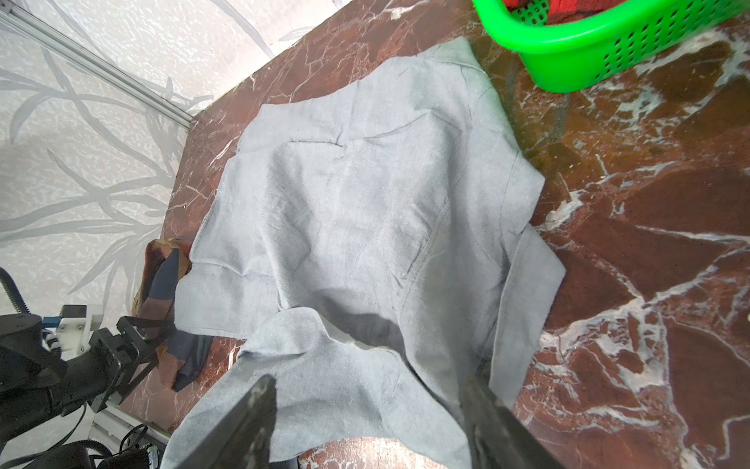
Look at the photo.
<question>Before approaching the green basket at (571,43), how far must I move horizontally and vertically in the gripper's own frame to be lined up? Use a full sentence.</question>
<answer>In the gripper's frame, pointing the fingers straight at the green basket at (571,43) calls for a shift of 13 centimetres right and 11 centimetres up.</answer>
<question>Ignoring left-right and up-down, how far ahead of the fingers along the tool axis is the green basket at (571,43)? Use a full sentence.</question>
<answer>To be level with the green basket at (571,43), the gripper must still advance 14 centimetres.</answer>
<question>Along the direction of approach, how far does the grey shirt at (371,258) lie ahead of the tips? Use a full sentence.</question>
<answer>In the pointing direction, the distance still to close between the jaws and the grey shirt at (371,258) is 20 centimetres.</answer>
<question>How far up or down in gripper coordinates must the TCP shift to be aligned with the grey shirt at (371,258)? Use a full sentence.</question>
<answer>In gripper coordinates, the vertical correction needed to align with the grey shirt at (371,258) is 7 centimetres down.</answer>
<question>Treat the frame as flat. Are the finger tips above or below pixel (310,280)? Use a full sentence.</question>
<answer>In the frame, the finger tips are below pixel (310,280).</answer>
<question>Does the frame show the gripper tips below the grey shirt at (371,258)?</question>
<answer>Yep.</answer>
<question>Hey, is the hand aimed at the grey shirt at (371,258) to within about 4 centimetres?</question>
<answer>nope</answer>
